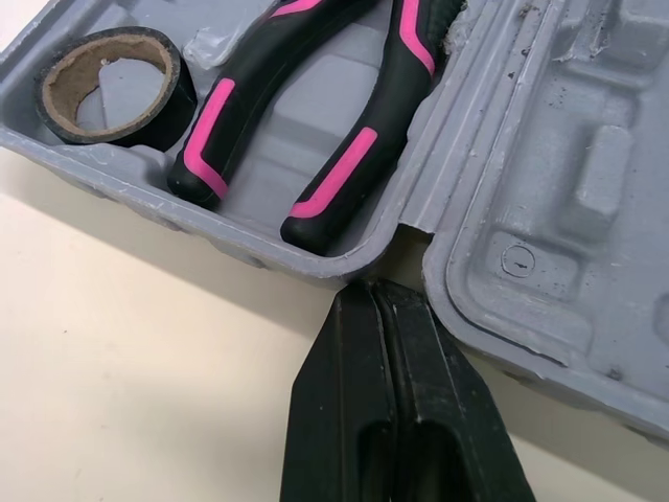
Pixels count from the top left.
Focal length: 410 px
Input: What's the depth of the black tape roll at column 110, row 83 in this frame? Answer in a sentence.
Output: The black tape roll at column 110, row 83 is at a depth of 11.9 cm.
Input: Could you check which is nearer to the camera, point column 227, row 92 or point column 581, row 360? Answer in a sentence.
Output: Out of point column 227, row 92 and point column 581, row 360, closest to the camera is point column 581, row 360.
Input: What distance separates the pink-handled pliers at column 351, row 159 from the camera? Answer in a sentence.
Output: Relative to the camera, the pink-handled pliers at column 351, row 159 sit at a depth of 9.2 cm.
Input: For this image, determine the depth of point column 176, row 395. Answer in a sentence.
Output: Relative to the camera, point column 176, row 395 sits at a depth of 9.6 cm.
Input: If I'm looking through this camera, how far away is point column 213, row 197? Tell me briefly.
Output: The depth of point column 213, row 197 is 10.1 cm.
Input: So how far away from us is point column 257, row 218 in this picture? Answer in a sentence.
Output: Point column 257, row 218 has a depth from the camera of 10.5 cm.
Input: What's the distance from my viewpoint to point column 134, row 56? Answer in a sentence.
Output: Along the camera's viewing axis, point column 134, row 56 is 12.4 cm out.
